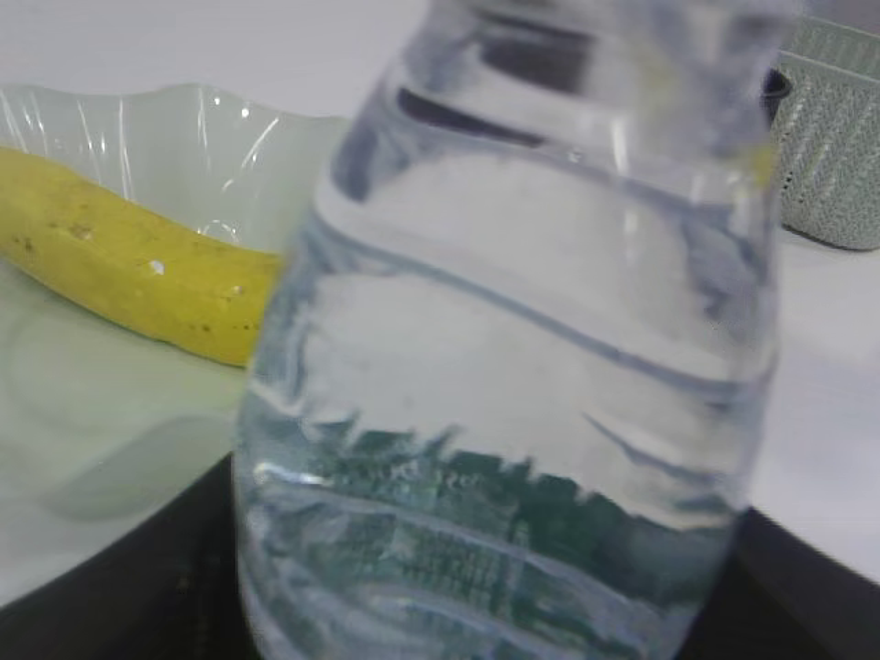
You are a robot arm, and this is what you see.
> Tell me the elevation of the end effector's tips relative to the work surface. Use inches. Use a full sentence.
The fingertips are 2.7 in off the work surface.
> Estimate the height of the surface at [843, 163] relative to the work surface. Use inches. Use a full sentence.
Measured up from the work surface, the surface at [843, 163] is at 1.9 in.
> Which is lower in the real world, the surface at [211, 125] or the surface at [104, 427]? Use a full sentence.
Of the surface at [211, 125] and the surface at [104, 427], the surface at [104, 427] is lower.
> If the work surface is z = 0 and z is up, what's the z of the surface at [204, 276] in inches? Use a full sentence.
The surface at [204, 276] is 1.1 in above the work surface.
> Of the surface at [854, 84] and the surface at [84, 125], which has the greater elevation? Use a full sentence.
Of the surface at [854, 84] and the surface at [84, 125], the surface at [854, 84] is higher.
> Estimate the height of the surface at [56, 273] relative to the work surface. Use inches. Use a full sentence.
The surface at [56, 273] is 0.7 in above the work surface.
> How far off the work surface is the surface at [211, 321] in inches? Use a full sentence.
The surface at [211, 321] is 0.7 in above the work surface.
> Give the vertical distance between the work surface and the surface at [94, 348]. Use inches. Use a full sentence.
Measured up from the work surface, the surface at [94, 348] is at 0.0 in.
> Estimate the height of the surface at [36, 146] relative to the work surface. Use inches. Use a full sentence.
The surface at [36, 146] is 1.4 in above the work surface.
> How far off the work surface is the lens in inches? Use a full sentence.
The camera is 6.4 in above the work surface.
